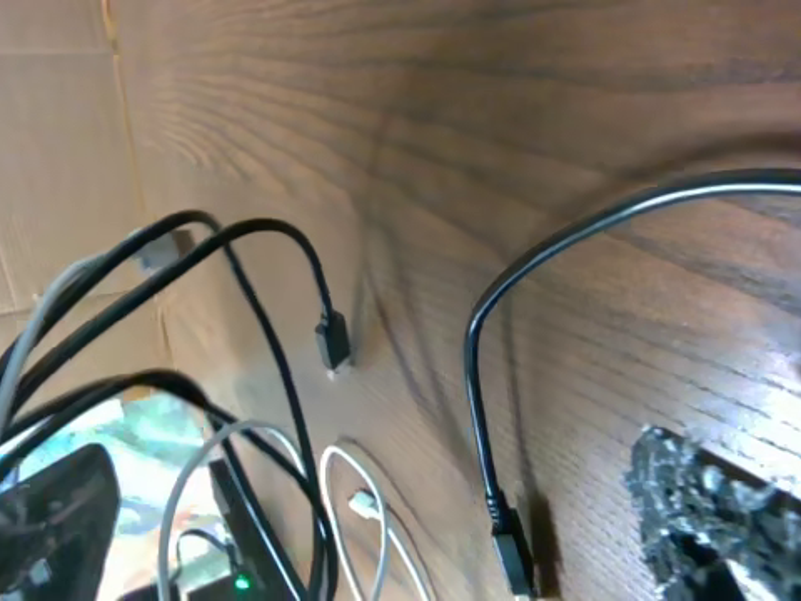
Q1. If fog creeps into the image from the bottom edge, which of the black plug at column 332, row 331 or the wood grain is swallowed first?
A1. the black plug

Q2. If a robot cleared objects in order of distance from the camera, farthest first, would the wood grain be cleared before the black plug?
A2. no

